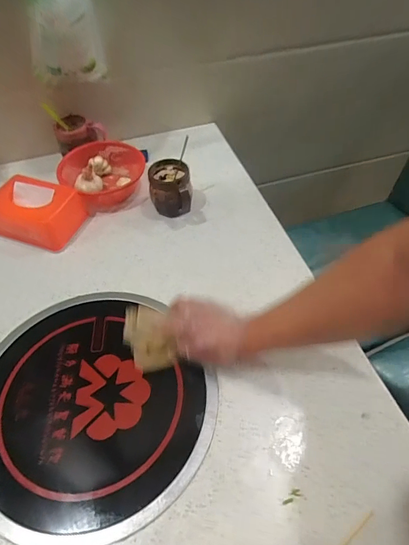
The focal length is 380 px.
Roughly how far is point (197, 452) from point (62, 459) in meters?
0.17

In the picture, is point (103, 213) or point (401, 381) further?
point (401, 381)

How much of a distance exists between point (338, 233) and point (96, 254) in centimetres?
85.0

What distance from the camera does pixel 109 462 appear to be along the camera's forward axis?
0.48 m

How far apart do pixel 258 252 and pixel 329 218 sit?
0.67 m

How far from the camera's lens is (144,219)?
0.75 metres

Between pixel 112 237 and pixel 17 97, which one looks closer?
pixel 112 237

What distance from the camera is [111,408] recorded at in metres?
0.52

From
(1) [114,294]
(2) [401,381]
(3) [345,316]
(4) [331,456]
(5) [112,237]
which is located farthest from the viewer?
(2) [401,381]

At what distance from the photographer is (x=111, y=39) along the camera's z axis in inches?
33.95

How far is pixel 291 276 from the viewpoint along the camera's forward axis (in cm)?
66.3

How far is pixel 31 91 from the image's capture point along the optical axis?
866 mm

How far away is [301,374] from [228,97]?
80.5 centimetres

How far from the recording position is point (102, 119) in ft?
3.68

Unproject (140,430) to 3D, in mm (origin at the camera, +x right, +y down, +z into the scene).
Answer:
(-86, 212, 502)

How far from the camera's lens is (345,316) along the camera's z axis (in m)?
0.41

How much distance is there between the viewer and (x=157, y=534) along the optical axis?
435 mm

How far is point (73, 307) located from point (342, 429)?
0.45 meters

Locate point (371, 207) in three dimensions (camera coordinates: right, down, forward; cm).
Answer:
(57.0, -22.2, 128.1)

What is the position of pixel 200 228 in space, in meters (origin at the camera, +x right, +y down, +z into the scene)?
(-0.008, -0.088, 0.745)

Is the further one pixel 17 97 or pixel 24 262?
pixel 17 97

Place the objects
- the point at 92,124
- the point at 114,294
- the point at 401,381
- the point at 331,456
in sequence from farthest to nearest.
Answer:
the point at 401,381
the point at 92,124
the point at 114,294
the point at 331,456

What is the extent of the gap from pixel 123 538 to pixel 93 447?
0.11 meters
